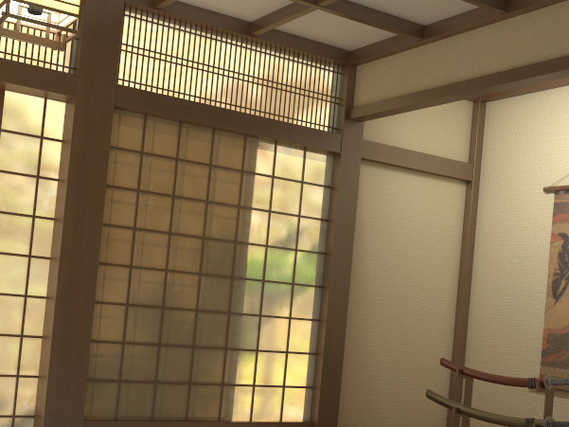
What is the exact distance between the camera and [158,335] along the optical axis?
5523 mm

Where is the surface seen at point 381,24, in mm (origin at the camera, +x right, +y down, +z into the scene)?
(616, -1207, 5500)

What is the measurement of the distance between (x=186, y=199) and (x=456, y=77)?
1.93 m

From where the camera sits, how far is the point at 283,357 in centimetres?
605

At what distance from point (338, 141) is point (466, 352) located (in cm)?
209

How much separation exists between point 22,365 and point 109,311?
636 mm

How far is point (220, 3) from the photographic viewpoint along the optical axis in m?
5.60

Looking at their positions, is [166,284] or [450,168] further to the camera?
[450,168]

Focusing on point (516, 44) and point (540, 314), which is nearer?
point (516, 44)

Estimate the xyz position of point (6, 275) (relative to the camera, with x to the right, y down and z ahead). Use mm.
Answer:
(-1715, 378, 5104)

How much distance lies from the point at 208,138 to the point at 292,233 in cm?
94

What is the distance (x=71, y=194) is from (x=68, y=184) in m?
0.07

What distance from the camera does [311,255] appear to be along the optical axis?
622cm

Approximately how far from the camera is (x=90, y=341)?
517 cm

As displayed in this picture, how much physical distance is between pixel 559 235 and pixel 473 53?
66.8 inches

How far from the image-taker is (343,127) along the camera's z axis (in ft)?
20.7

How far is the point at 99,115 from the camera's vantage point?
17.3ft

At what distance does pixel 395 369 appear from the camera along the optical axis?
6591 mm

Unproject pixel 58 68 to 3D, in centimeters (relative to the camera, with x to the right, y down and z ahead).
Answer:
(-141, -90, 524)

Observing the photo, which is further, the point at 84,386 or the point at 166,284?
the point at 166,284

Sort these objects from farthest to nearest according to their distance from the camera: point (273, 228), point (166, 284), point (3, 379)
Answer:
point (273, 228), point (166, 284), point (3, 379)

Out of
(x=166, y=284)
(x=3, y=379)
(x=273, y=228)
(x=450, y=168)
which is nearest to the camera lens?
(x=3, y=379)

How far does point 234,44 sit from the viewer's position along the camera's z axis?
5.93 metres
